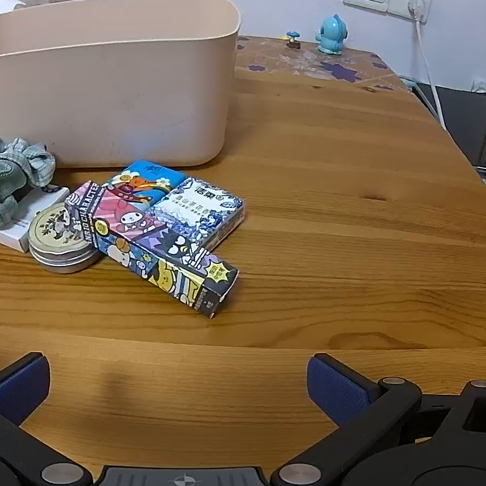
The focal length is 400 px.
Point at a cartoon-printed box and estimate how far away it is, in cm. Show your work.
Location: (128, 234)
Edge pixels: (132, 271), (162, 222)
Apparent size = sqrt((162 - 132)^2 + (271 - 222)^2) = 57 px
True size ≈ 3.4 cm
Distance from the camera = focal length * true size / apparent size = 400 * 3.4 / 57 = 23.9 cm
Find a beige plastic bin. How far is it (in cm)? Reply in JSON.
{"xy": [107, 81], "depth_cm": 26.2}
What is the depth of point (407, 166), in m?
0.354
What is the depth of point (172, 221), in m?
0.261
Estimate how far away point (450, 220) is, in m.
0.299
